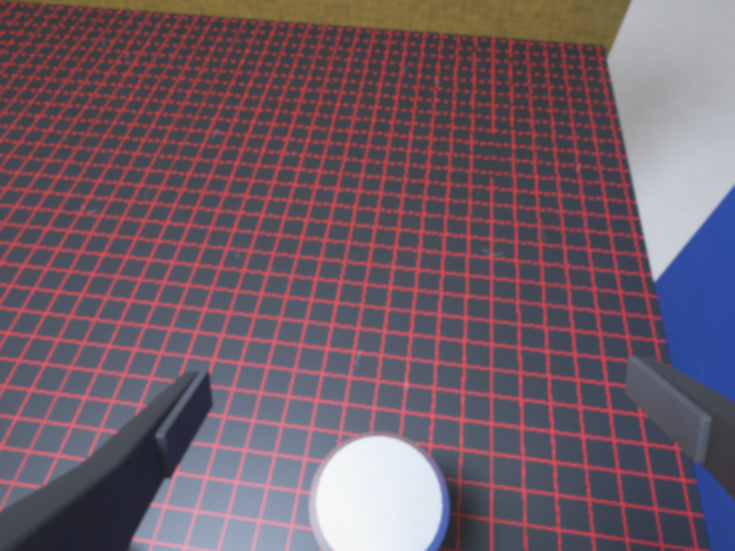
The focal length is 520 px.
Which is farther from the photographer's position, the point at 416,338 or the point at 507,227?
the point at 507,227

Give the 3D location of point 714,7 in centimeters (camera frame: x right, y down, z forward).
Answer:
(131.7, -101.7, 196.6)

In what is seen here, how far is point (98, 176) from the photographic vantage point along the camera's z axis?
0.531m

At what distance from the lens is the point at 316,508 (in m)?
0.239

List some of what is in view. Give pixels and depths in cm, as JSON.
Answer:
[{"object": "can", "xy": [379, 496], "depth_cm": 24.1}]

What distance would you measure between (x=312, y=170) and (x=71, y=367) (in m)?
0.283

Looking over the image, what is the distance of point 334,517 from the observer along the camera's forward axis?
23.7 centimetres

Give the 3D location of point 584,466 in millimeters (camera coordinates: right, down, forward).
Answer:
(154, 136, 367)

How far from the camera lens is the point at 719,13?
194.3cm

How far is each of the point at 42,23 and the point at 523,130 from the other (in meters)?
0.645

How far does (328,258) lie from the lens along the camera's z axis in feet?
1.545

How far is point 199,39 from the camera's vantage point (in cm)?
67.1

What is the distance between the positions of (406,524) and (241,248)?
0.310 meters

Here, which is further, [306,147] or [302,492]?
[306,147]

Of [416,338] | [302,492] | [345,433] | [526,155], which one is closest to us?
[302,492]

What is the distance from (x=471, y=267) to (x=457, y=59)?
31.8 centimetres

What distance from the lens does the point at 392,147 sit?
0.555 metres

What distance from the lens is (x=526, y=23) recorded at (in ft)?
2.146
